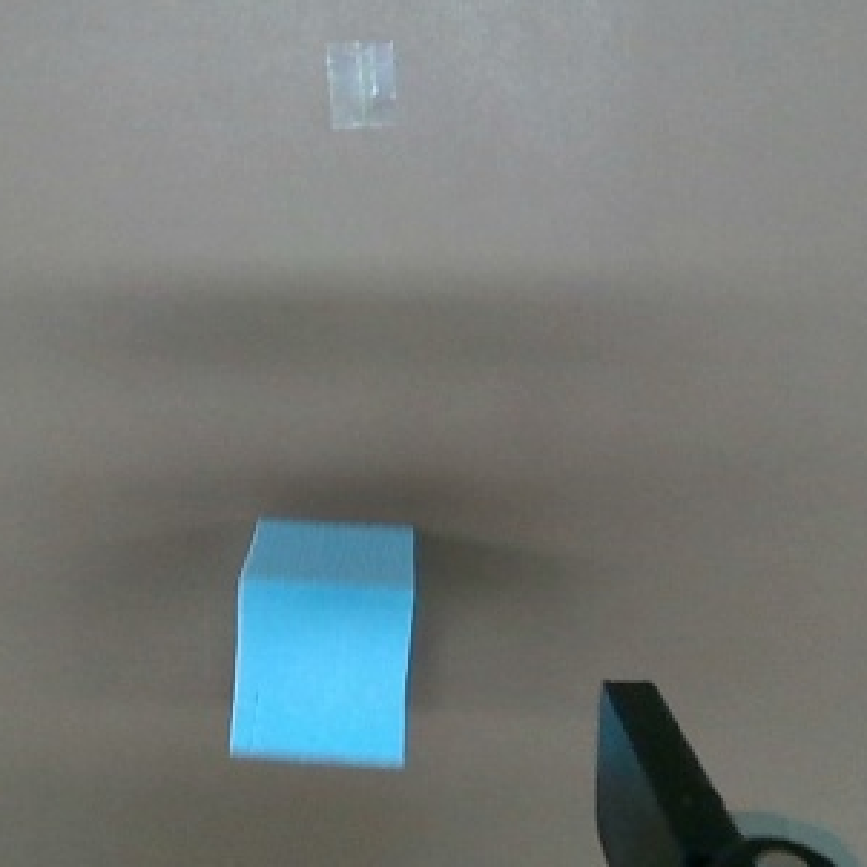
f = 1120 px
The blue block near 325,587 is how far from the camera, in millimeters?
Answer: about 356 millimeters
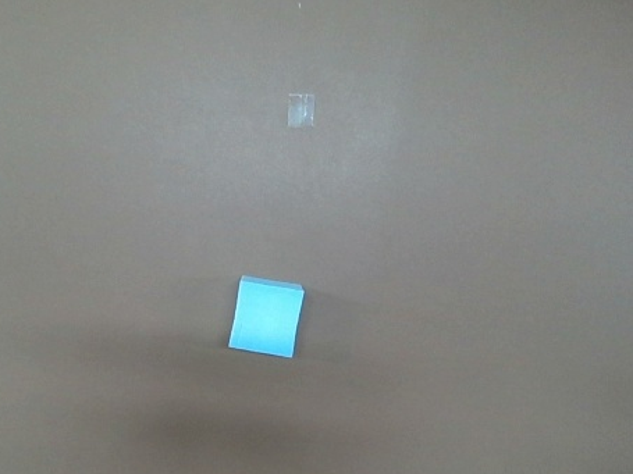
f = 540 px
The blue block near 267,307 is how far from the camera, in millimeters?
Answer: about 493 millimeters
